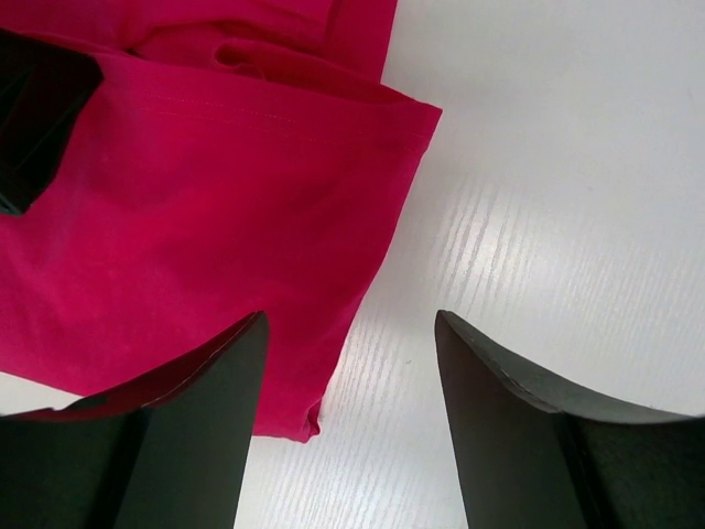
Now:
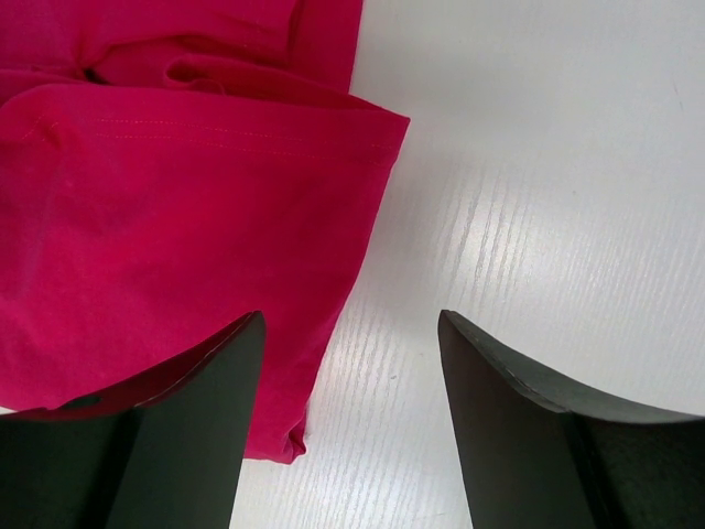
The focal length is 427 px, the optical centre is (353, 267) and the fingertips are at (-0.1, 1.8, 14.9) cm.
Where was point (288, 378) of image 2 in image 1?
[312, 355]
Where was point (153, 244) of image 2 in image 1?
[183, 220]
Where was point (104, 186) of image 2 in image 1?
[137, 161]
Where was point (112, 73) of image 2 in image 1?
[154, 53]
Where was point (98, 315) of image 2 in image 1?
[125, 290]
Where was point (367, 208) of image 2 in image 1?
[396, 196]
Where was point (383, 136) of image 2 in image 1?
[414, 124]
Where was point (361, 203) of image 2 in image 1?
[390, 191]
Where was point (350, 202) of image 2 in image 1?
[378, 187]
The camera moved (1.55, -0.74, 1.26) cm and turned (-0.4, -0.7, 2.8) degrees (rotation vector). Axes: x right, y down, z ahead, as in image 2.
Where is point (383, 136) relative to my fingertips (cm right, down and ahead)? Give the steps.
In image 1: (414, 124)
Lens distortion: small
With the camera's turn undone = (414, 124) rotated by (0.4, 0.7, -2.8) degrees = (412, 117)
Disparity in x = 412 - 383 = 29 px
Pixels from centre = 412 - 353 = 59 px
Depth = (focal length · move right - pixels from centre · move ahead) / disparity = (427 · 1.55 - 59 · 1.26) / 29 = (661.85 - 74.34) / 29 = 587.51 / 29 = 20.3 cm
Right of the camera = (x - centre x) · depth / focal length = (383 - 353) · 20.3 / 427 = 1.4 cm
Down from the camera = (y - centre y) · depth / focal length = (136 - 267) · 20.3 / 427 = -6.2 cm
From the fingertips = (right, down, depth) - fingertips = (1.4, -6.2, 20.3) - (-0.1, 1.8, 14.9) = (1.5, -8.0, 5.4) cm
Would the fingertips close on that exact spot? no
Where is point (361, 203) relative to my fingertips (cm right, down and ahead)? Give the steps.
In image 1: (390, 191)
Lens distortion: small
With the camera's turn undone = (390, 191) rotated by (0.4, 0.7, -2.8) degrees = (391, 186)
Disparity in x = 391 - 361 = 30 px
Pixels from centre = 391 - 353 = 38 px
Depth = (focal length · move right - pixels from centre · move ahead) / disparity = (427 · 1.55 - 38 · 1.26) / 30 = (661.85 - 47.88) / 30 = 613.97 / 30 = 20.5 cm
Right of the camera = (x - centre x) · depth / focal length = (361 - 353) · 20.5 / 427 = 0.4 cm
Down from the camera = (y - centre y) · depth / focal length = (203 - 267) · 20.5 / 427 = -3.1 cm
From the fingertips = (right, down, depth) - fingertips = (0.4, -3.1, 20.5) - (-0.1, 1.8, 14.9) = (0.5, -4.9, 5.6) cm
Would the fingertips close on that exact spot? no
